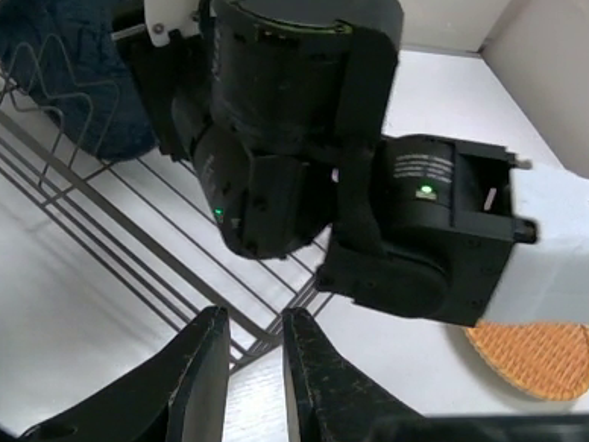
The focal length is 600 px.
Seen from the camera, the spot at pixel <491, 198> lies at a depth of 26.2 cm.
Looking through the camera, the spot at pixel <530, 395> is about 57.0 cm away.
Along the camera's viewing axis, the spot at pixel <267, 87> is 20.8 cm out.
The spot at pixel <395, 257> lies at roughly 23.9 cm from the camera.
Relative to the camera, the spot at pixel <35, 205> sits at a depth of 46.5 cm.
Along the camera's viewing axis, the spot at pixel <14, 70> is 49.3 cm out.
